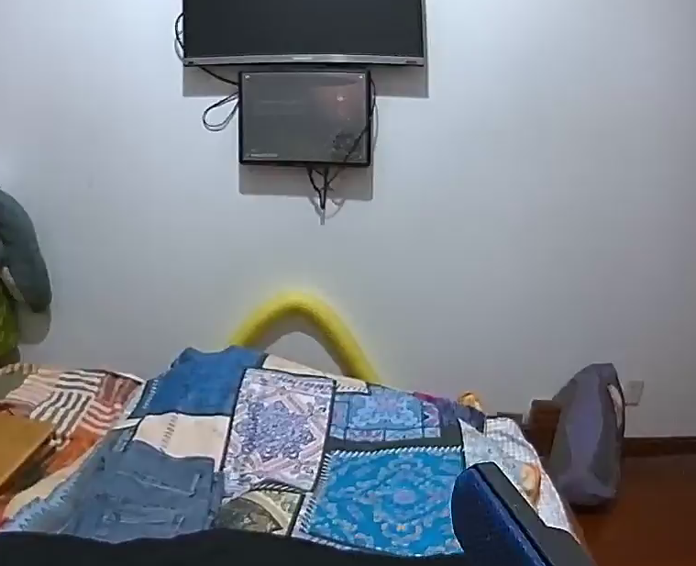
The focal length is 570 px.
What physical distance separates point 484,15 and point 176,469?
1524mm

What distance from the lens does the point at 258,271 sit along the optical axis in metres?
1.774

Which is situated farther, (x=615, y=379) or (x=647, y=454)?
(x=647, y=454)

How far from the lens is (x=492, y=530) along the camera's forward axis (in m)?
0.106

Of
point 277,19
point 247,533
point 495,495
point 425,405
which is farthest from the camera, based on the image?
point 277,19

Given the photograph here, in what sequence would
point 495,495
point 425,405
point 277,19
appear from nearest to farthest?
1. point 495,495
2. point 425,405
3. point 277,19

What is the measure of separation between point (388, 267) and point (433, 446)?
3.105ft

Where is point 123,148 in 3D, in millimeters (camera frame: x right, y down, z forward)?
(-705, -445, 1680)

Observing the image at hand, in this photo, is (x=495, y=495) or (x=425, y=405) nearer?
(x=495, y=495)

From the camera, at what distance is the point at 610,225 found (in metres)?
1.723

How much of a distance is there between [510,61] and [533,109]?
6.28 inches

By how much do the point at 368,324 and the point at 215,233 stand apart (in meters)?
0.563

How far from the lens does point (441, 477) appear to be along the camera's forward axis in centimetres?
79.4

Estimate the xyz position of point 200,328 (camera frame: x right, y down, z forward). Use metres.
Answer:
(-0.486, 0.151, 1.819)

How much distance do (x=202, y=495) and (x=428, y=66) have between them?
1.379 meters

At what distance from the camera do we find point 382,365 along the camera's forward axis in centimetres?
184.3

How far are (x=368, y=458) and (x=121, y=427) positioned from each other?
433 mm

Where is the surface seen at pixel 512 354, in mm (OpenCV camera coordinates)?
(556, 228, 1829)

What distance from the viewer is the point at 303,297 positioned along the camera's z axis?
5.839ft

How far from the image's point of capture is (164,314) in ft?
5.929

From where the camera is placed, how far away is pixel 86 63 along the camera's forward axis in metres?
1.611

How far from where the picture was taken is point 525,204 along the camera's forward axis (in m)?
1.714
